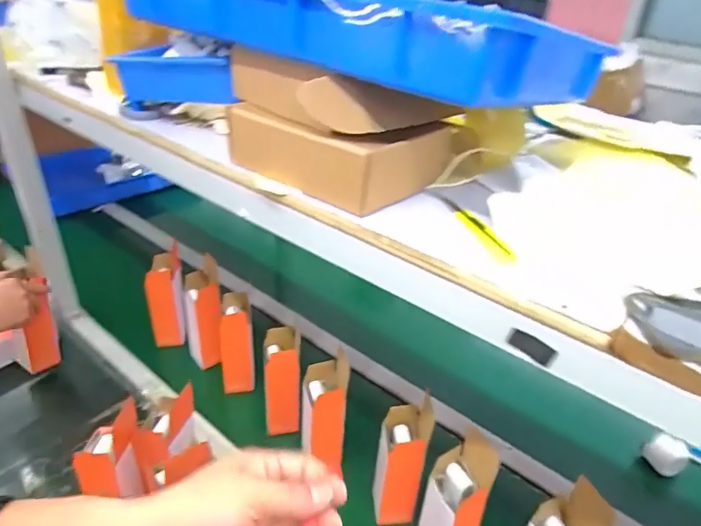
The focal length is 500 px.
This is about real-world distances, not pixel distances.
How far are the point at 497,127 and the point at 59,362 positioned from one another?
0.96m

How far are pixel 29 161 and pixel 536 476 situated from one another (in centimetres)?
115.9

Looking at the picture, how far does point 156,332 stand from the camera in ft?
3.71

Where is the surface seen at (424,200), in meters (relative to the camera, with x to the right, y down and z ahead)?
(0.086, -0.072, 0.575)

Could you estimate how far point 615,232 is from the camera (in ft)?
1.56

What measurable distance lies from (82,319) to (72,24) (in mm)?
646

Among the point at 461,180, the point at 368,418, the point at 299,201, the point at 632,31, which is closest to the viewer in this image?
the point at 299,201

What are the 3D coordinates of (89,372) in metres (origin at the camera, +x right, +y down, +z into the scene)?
(-0.534, 0.225, 1.019)

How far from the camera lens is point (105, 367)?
1021 mm

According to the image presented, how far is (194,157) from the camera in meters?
0.64

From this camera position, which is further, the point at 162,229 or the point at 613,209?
the point at 162,229

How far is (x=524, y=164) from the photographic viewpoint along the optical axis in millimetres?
522

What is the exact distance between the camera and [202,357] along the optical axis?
108.3cm

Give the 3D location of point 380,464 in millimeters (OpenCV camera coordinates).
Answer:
(47, 311, 768)

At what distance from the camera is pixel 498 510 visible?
34.00 inches

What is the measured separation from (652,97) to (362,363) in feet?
6.20

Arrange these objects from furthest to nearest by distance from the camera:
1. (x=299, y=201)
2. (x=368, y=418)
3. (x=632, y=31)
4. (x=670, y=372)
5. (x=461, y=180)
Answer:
(x=632, y=31)
(x=368, y=418)
(x=461, y=180)
(x=299, y=201)
(x=670, y=372)

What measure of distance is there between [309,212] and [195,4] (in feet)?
0.99

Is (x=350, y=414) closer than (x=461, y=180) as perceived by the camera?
No

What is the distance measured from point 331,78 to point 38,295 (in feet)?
2.45

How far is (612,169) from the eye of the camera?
1.599 feet

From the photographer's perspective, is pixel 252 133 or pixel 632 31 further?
pixel 632 31

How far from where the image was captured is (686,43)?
2164 mm
